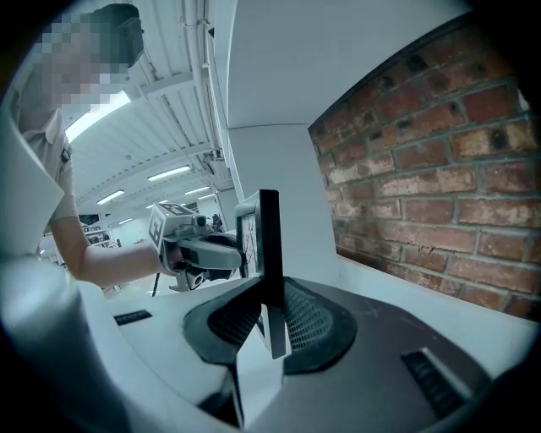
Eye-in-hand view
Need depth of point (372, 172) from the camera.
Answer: ~11.0 inches.
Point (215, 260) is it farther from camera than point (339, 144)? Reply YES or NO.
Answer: NO.
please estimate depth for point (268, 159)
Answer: ~11.7 inches.
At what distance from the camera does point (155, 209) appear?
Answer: ~6.4 inches.
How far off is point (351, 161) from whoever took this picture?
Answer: ~12.9 inches.
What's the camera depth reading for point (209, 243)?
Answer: ~6.7 inches.
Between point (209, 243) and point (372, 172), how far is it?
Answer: ~15.8 inches.
